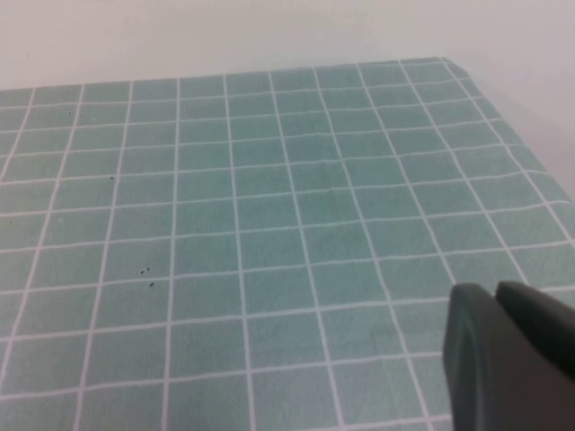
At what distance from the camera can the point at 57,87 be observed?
475 mm

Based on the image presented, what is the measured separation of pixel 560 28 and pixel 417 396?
1.287 ft

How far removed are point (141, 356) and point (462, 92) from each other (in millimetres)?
354

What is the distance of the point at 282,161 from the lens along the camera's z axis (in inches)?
15.57

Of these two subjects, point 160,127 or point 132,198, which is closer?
point 132,198

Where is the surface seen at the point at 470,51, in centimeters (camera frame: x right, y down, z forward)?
(17.6, -15.8, 50.6)

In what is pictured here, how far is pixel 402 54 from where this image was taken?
0.506m

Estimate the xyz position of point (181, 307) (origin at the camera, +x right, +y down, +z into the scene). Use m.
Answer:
(-0.053, 0.046, 0.293)

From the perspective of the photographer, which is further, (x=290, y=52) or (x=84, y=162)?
(x=290, y=52)

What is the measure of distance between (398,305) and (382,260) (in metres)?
0.034

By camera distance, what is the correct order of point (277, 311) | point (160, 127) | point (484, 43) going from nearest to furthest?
point (277, 311) → point (160, 127) → point (484, 43)

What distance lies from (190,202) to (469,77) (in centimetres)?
29.4

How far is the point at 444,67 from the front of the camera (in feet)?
1.652

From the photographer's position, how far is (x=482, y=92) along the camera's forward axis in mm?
531

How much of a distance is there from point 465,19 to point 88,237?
14.66 inches

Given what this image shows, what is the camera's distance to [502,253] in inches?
12.88

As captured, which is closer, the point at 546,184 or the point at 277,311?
the point at 277,311

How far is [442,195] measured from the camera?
36.8 centimetres

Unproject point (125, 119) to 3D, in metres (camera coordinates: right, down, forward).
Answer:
(-0.124, -0.082, 0.436)

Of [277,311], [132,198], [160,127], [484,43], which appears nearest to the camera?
[277,311]

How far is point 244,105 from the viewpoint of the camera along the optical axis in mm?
455

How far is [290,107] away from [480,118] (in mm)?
154

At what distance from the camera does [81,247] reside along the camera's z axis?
1.075ft
